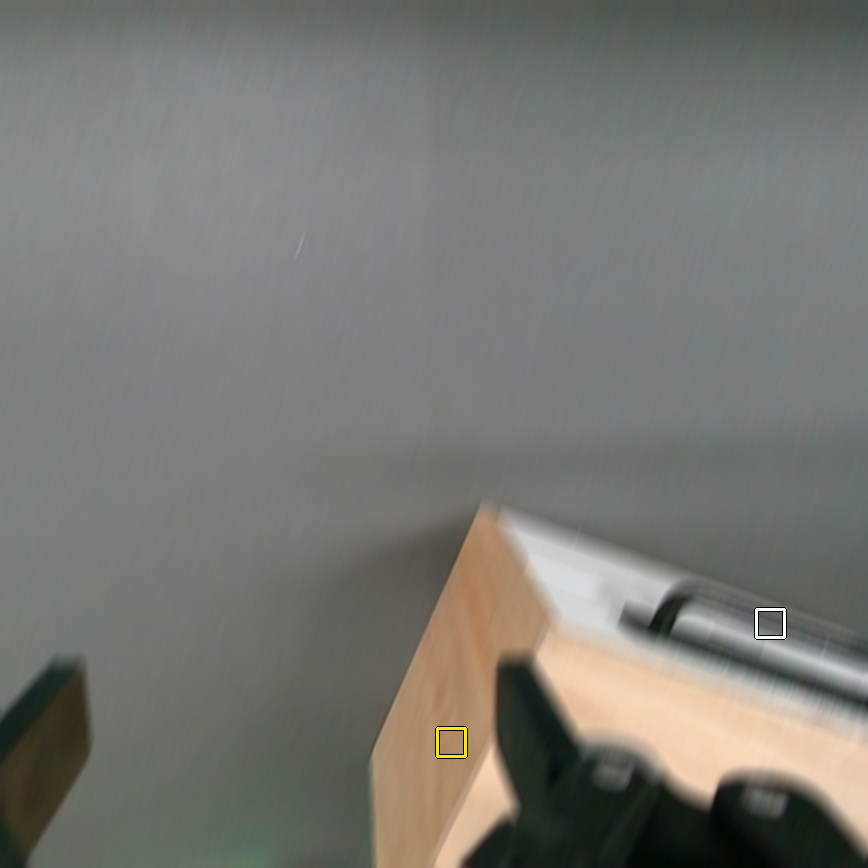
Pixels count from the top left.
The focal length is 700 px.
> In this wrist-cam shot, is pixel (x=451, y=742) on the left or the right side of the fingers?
Right
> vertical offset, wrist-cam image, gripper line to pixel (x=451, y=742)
Down: 16.1 centimeters
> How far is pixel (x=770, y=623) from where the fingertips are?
Roughly 39.2 centimeters
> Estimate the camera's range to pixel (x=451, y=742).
Roughly 45.9 centimeters
